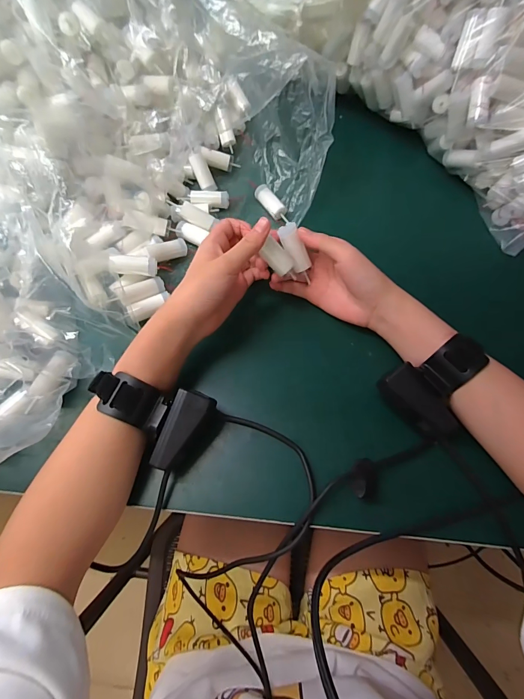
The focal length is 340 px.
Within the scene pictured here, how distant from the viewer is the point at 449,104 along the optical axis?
0.403 m

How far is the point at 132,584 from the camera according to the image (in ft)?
2.457

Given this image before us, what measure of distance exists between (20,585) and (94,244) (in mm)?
335

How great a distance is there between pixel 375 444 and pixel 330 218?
1.040 feet

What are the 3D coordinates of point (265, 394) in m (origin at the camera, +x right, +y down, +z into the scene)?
(0.004, 0.047, 0.347)

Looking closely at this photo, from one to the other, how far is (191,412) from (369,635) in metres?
0.400

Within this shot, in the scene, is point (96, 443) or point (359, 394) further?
point (359, 394)

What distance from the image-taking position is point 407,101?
444mm

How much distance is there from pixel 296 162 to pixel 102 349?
1.104 ft

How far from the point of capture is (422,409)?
0.984 ft

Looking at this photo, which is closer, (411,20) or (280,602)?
(411,20)

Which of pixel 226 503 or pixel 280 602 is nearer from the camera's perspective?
pixel 226 503

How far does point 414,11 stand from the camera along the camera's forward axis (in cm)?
37.8

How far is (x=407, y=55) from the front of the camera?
41.2cm

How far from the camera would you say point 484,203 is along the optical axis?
1.455 feet

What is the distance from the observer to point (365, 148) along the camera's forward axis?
0.509m

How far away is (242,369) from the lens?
0.361 m

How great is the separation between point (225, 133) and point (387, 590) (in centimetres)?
66.4

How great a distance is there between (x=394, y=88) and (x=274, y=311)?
1.145 feet

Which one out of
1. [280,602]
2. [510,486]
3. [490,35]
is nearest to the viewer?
[510,486]

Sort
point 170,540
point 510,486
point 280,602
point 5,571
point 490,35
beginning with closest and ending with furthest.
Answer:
point 5,571
point 510,486
point 490,35
point 280,602
point 170,540

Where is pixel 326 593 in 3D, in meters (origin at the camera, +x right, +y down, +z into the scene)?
(0.093, 0.350, 0.485)

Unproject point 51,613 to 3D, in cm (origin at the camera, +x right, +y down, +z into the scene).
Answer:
(-13.9, 17.5, 22.4)
